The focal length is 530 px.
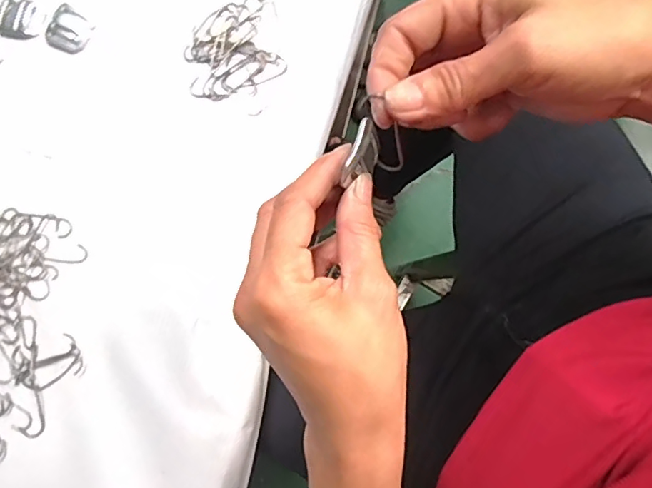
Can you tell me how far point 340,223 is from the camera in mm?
234

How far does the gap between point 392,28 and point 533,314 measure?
262 mm

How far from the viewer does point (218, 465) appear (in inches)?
13.94

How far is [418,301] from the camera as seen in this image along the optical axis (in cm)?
102.2

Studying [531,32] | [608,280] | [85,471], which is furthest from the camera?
[608,280]

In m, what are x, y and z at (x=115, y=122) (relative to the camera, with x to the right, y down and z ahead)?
(-0.157, -0.091, 0.391)

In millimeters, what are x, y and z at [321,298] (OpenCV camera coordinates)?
(-2, 22, 210)

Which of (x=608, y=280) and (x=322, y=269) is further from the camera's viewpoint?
(x=608, y=280)

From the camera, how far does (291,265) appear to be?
0.208 metres

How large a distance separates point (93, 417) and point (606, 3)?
1.201 feet

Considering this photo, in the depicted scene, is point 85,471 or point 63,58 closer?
point 85,471

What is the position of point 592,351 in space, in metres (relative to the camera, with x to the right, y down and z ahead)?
(0.162, 0.065, 0.321)

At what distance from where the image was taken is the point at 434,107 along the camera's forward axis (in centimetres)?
20.1

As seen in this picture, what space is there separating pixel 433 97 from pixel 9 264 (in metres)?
0.320

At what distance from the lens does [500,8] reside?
19.6 cm

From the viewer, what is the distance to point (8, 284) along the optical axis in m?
0.369

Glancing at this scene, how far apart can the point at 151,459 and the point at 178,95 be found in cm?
25.5

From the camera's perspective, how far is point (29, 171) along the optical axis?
0.384m

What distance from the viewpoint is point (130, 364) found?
0.361 metres

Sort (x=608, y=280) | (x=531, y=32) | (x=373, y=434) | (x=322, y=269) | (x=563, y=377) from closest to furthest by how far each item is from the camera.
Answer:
(x=531, y=32) → (x=373, y=434) → (x=322, y=269) → (x=563, y=377) → (x=608, y=280)

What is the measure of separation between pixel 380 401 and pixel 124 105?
300 millimetres

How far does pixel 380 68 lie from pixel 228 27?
23.2 cm

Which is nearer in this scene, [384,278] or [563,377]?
[384,278]
